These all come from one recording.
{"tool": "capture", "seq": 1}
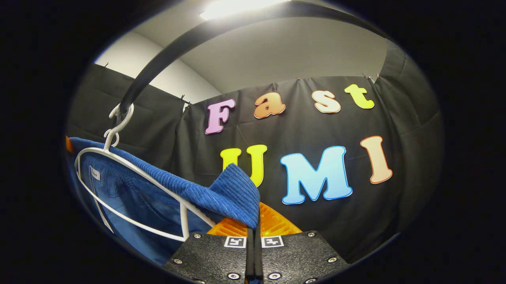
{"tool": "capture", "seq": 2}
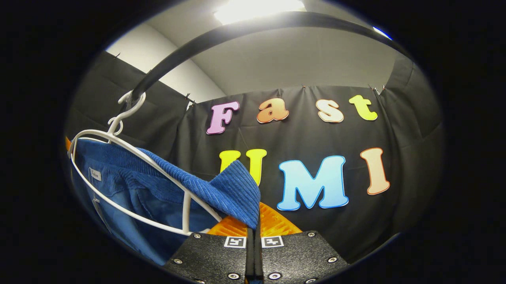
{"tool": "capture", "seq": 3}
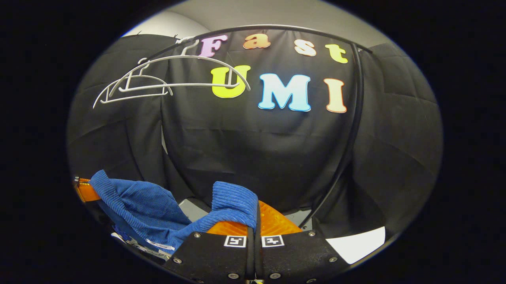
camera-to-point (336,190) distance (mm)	806
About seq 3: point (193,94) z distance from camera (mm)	792
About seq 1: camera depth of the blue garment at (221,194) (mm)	100
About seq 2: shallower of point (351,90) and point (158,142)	point (351,90)
